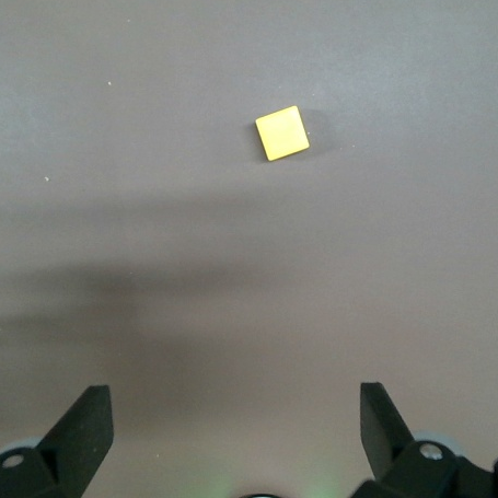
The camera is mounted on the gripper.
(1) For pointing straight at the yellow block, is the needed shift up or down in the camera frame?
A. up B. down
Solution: A
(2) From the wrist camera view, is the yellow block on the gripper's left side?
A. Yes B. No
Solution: B
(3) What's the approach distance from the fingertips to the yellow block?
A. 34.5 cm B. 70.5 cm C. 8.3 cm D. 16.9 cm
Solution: A
